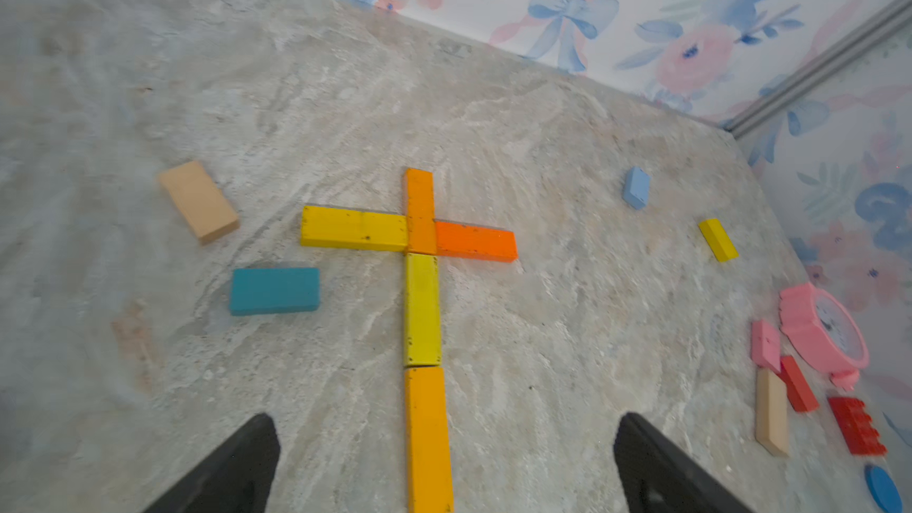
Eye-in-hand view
Q: how far away is the teal block from the camera in this shot
A: about 0.26m
Q: Find the left/right offset of the teal block relative to the tips of the gripper.
A: 0.13m left
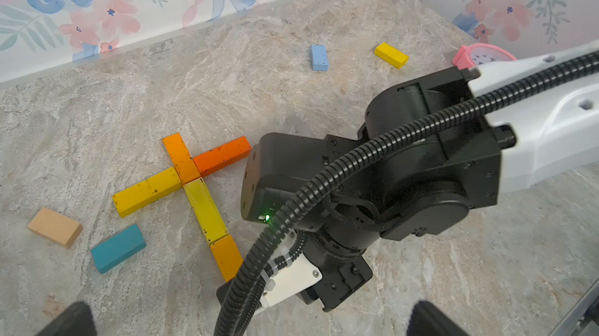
Q: how far away is the peach block at 56,228 from the camera in this shot
A: about 0.42m
Q: Find the left/right offset of the peach block at 56,228 relative to the tips of the gripper.
A: 0.25m left
